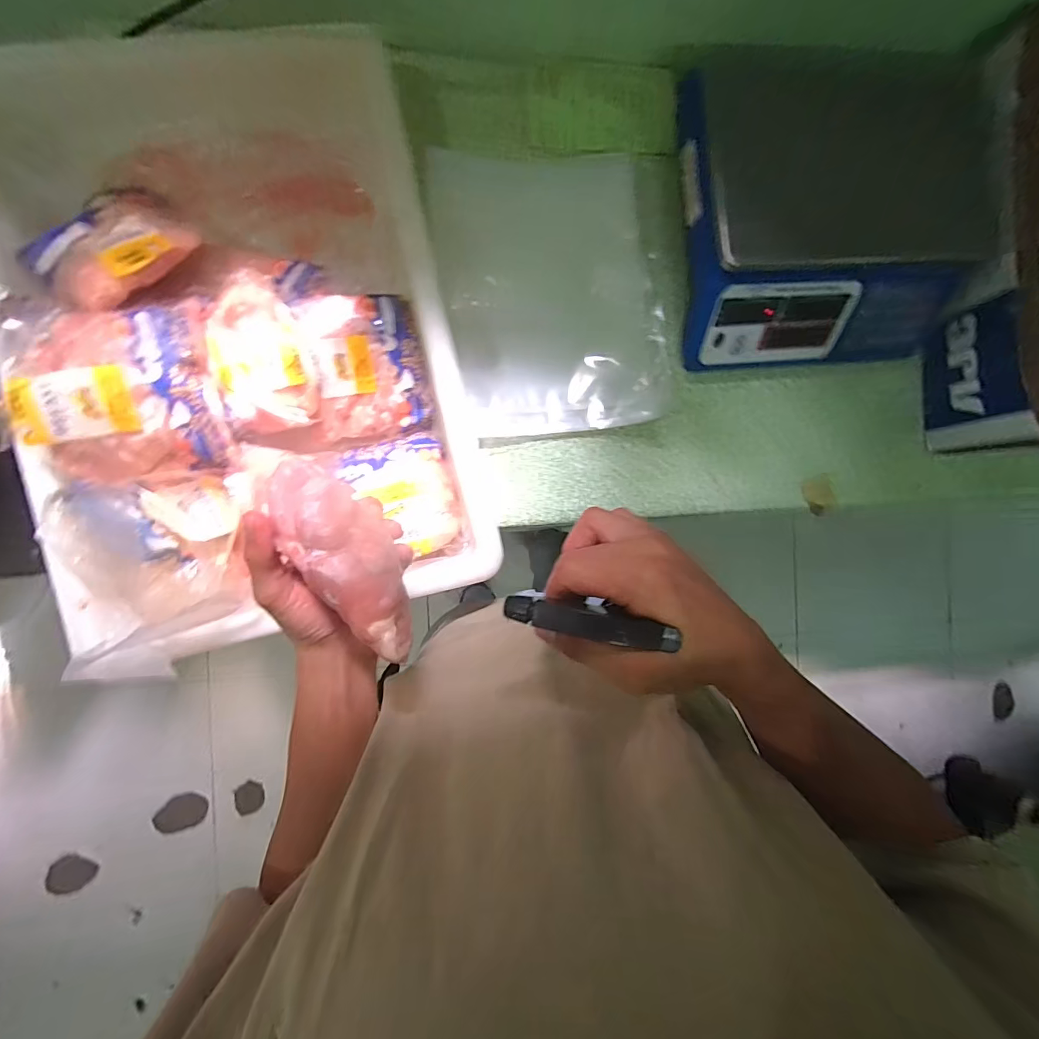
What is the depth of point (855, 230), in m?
0.507
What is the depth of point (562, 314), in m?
0.560
